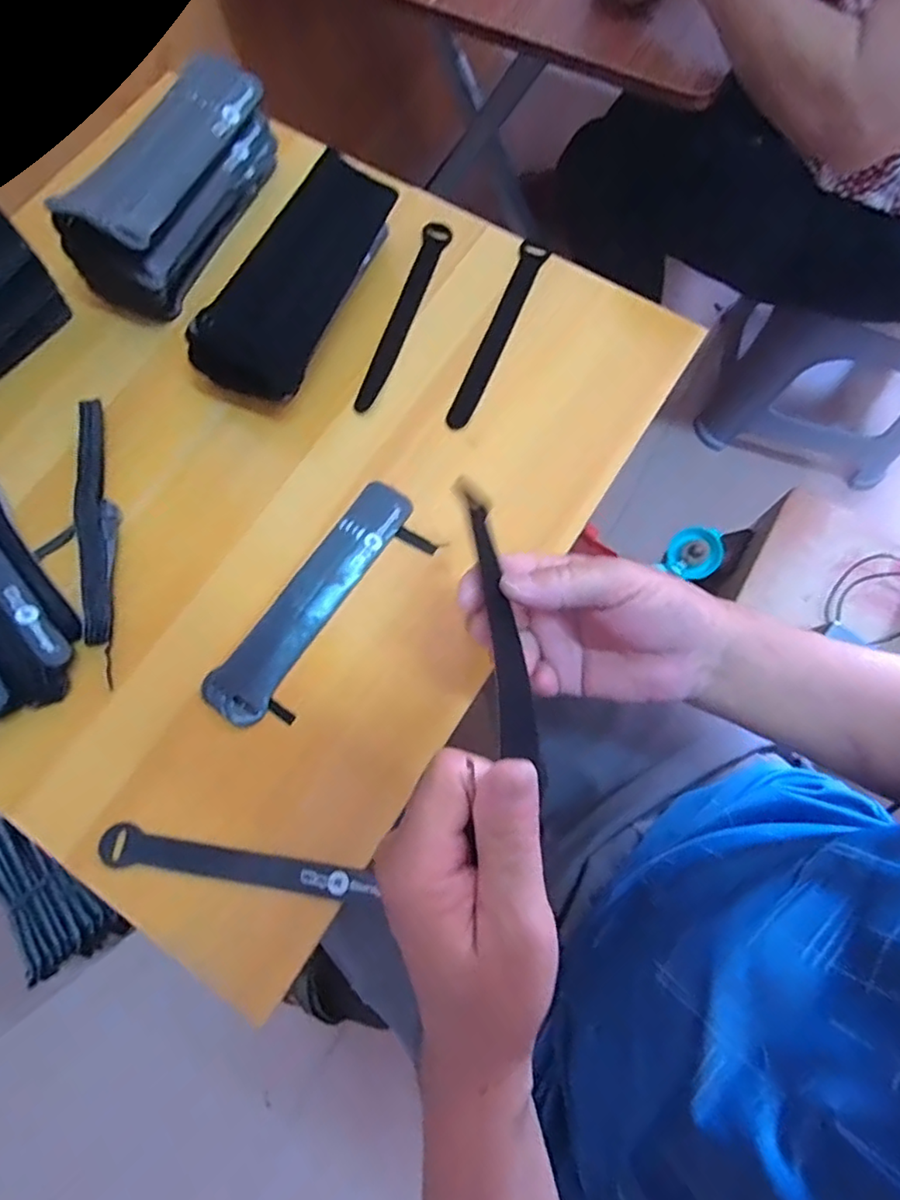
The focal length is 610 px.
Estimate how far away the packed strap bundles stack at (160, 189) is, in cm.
49.8
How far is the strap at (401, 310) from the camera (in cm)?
51.2
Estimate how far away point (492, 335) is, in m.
0.507
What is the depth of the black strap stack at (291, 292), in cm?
48.4
